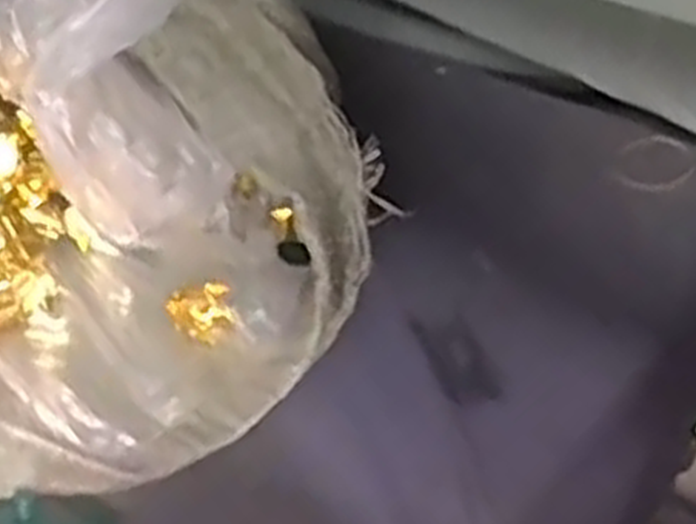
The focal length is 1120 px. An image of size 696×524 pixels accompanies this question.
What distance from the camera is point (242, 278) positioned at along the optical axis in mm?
558

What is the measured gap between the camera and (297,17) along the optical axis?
614 millimetres

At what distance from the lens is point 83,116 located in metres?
0.490

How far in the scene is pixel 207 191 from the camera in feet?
1.772

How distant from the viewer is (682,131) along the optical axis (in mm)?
649

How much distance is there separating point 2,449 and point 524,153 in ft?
1.270

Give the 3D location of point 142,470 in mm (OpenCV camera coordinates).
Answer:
(-86, 88, 462)

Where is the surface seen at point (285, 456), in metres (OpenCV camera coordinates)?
(-0.027, 0.084, 0.485)

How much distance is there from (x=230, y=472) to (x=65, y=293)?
6.00 inches

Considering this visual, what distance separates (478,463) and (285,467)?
0.082 metres

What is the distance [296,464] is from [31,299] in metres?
0.174

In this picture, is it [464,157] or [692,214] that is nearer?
[692,214]

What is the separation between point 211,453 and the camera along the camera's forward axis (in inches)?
18.77

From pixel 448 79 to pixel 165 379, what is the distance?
301 millimetres

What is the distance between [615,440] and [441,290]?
0.109m

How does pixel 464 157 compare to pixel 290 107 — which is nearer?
pixel 290 107

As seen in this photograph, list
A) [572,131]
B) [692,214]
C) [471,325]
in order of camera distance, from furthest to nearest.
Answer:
[572,131] > [692,214] > [471,325]

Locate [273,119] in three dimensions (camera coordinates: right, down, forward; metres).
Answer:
(-0.040, -0.074, 0.589)

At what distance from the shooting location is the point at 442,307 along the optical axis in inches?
22.23

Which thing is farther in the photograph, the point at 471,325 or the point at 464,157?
the point at 464,157

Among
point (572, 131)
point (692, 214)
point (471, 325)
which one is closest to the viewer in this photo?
point (471, 325)

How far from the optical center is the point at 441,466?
488 millimetres

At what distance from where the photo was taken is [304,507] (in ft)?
1.547
